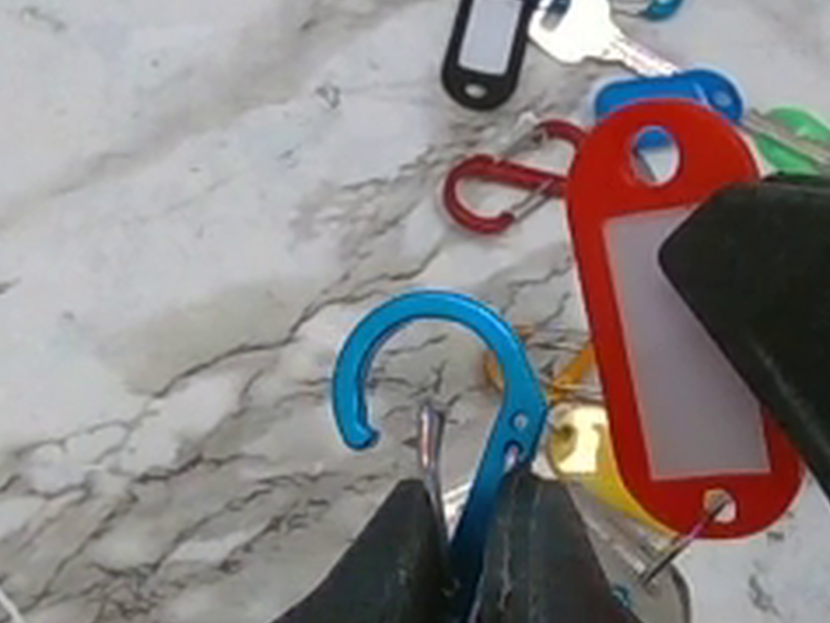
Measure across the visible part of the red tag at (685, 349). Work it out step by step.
True span ≈ 4.8 cm
Edges: (650, 101), (713, 538)
Apparent span = √((713 - 650)² + (538 - 101)²) = 442 px
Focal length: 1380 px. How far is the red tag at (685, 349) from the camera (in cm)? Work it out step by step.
Distance from the camera = focal length · true span / apparent span = 1380 · 4.8 / 442 = 15.0 cm
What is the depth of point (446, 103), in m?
0.391
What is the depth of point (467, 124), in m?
0.389
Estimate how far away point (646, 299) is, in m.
0.148
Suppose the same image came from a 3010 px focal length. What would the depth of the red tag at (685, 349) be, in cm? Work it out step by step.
Distance from the camera = focal length · true span / apparent span = 3010 · 4.8 / 442 = 32.7 cm
